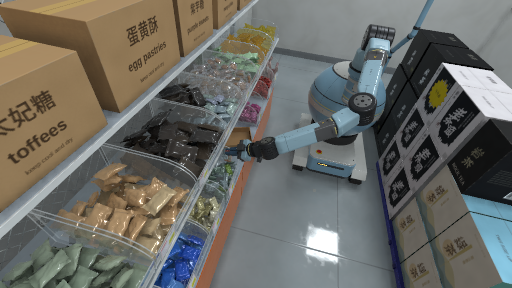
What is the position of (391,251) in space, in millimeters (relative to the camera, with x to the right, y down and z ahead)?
(799, 634, 1404)

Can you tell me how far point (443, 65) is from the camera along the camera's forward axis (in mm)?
1327

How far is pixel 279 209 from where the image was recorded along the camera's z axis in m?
1.611

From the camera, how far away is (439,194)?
1143 mm

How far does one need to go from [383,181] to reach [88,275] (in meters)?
1.768

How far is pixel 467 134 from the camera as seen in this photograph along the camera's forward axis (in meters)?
1.035

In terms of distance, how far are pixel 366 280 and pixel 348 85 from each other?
1.124m

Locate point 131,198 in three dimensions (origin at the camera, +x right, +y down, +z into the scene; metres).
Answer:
(-0.374, 0.164, 0.715)

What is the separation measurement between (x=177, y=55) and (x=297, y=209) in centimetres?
123.0

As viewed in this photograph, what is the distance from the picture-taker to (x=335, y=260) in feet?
4.572

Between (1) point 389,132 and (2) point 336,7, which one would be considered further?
(2) point 336,7

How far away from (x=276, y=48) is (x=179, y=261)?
10.562 feet

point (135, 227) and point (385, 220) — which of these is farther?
point (385, 220)

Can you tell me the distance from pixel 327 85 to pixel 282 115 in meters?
0.856

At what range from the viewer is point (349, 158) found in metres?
1.729

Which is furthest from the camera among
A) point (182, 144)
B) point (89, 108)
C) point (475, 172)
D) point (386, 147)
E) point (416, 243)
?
point (386, 147)

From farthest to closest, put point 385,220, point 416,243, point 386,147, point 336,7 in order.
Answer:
point 336,7
point 386,147
point 385,220
point 416,243

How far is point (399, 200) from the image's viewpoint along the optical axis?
1.459 meters

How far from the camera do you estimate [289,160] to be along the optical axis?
1.954 metres

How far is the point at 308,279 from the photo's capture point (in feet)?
4.287

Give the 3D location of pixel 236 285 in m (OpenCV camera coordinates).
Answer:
(-0.103, 0.747, 1.256)

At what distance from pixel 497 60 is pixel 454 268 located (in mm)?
2872

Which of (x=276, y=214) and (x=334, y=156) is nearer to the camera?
(x=276, y=214)
